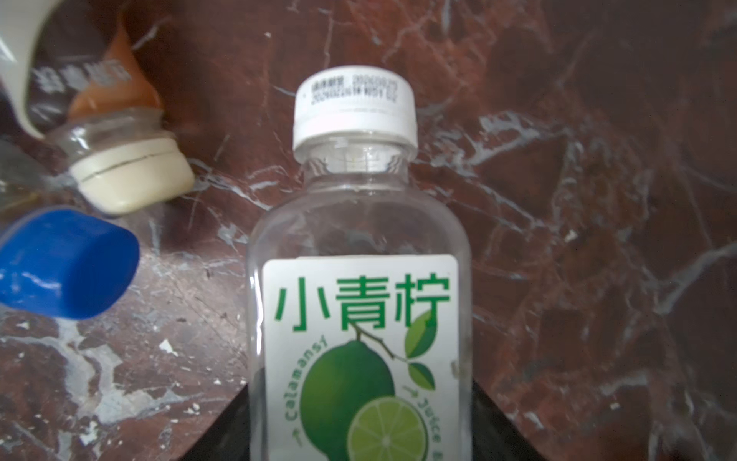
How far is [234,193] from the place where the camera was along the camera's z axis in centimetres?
11.6

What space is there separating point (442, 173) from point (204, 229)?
11.2 cm

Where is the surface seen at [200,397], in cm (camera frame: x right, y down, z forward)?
(-7.9, 7.7, 12.9)

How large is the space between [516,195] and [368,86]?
100 mm

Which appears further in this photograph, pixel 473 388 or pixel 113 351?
pixel 113 351

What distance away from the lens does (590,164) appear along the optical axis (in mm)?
127

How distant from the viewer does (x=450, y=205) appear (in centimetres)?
12.4

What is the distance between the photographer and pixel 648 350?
5.76 inches

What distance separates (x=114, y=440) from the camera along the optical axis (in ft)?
0.42

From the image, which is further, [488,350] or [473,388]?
[488,350]

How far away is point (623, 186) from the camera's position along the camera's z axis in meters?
0.13

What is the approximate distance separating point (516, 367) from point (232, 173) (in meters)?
0.17

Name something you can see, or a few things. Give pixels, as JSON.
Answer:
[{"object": "clear bottle", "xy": [358, 223]}, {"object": "white label", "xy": [358, 339]}]

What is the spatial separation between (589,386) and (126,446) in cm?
24.9

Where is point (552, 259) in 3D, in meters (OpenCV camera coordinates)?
(0.100, 0.013, 0.133)

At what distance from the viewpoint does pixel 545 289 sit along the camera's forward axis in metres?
0.14

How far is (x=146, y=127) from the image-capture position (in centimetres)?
8.8

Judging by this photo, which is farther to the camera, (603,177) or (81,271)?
(603,177)
